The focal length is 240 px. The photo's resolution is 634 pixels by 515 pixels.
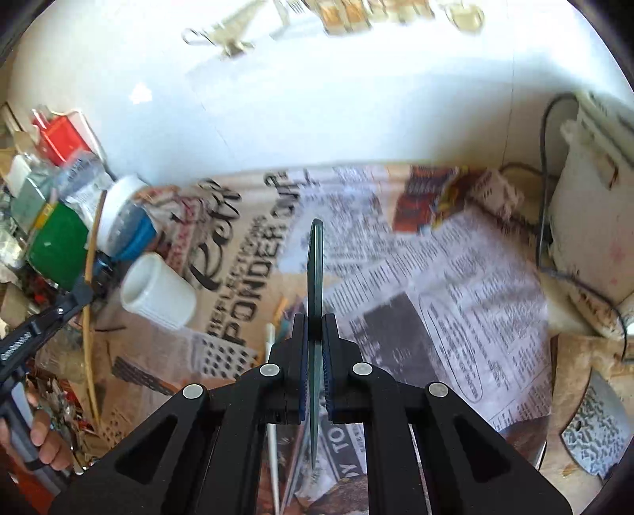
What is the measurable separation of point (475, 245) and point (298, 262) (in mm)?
234

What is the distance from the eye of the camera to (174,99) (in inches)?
11.33

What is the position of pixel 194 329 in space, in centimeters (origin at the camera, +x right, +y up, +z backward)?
(-16.7, -9.8, -31.6)

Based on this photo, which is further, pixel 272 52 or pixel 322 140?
pixel 322 140

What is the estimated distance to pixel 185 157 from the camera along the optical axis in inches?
15.82

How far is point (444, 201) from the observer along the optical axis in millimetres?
306

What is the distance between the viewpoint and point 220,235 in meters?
0.411

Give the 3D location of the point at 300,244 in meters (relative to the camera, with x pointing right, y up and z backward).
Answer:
(-0.013, 0.024, -0.341)

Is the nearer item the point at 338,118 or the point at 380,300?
the point at 380,300

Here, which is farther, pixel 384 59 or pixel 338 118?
pixel 338 118

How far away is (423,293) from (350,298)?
0.271 ft

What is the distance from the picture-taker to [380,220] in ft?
1.056

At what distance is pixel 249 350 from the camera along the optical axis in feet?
0.900

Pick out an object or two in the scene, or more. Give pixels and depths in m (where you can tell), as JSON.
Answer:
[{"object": "thin dark green stick", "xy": [316, 269], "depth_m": 0.127}, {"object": "white stick", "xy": [270, 334], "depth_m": 0.273}, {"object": "cup", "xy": [157, 293], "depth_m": 0.269}, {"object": "metal blade", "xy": [598, 428]}, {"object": "white appliance", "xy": [594, 206]}]

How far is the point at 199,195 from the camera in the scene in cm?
45.4

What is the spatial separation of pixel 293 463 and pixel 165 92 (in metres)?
0.536

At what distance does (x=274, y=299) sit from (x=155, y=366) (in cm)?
22.5

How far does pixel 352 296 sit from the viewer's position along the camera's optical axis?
274 millimetres
